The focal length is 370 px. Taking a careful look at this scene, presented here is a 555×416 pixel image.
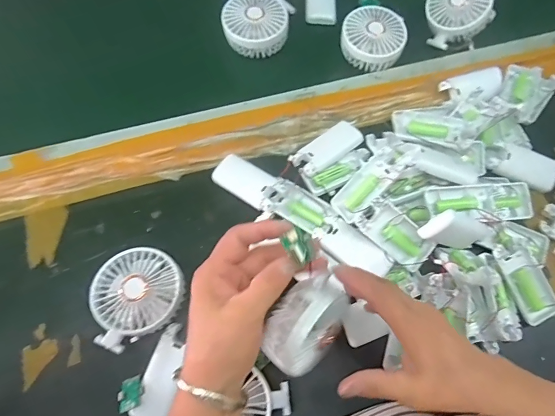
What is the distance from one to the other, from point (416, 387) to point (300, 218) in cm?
23.4

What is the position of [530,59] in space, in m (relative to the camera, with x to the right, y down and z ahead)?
(0.374, -0.219, 0.516)

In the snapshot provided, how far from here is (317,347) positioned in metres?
0.326

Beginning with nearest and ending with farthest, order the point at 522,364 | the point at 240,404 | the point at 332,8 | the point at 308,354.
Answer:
the point at 240,404, the point at 308,354, the point at 522,364, the point at 332,8

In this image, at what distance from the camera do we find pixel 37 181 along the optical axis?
0.481 metres

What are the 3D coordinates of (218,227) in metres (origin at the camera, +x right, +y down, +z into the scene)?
(-0.070, 0.024, 0.456)

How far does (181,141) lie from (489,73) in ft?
1.431

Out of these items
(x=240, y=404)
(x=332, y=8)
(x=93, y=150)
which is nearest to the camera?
(x=240, y=404)

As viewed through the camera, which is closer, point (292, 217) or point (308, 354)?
point (308, 354)

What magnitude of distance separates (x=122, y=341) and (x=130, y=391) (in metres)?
0.050

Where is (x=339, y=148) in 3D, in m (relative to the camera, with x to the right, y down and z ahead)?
(0.084, -0.079, 0.490)

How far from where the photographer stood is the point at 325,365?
40.1 centimetres

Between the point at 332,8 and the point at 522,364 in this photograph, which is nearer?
the point at 522,364

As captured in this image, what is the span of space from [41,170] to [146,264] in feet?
0.627

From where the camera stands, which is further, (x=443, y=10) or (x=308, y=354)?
(x=443, y=10)

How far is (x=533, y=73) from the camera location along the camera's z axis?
0.501 m

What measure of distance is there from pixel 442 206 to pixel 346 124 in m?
0.168

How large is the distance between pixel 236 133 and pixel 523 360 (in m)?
0.431

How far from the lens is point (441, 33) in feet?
1.703

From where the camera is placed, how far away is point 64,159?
1.581ft

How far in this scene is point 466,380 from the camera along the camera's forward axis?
255mm

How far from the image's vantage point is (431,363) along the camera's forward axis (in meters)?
0.261

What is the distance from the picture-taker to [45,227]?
18.49 inches
